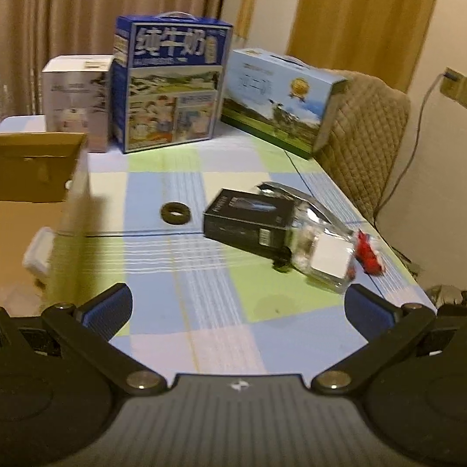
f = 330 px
| the black box seen at (248,221) size along longest axis | 126 mm |
| estimated depth of the black box seen at (248,221) | 463 mm |
| true width of the black box seen at (248,221) | 89 mm |
| 3D distance between the black box seen at (248,221) and the cardboard box seen at (285,101) | 400 mm |
| the cardboard box seen at (285,101) camera distance | 742 mm |
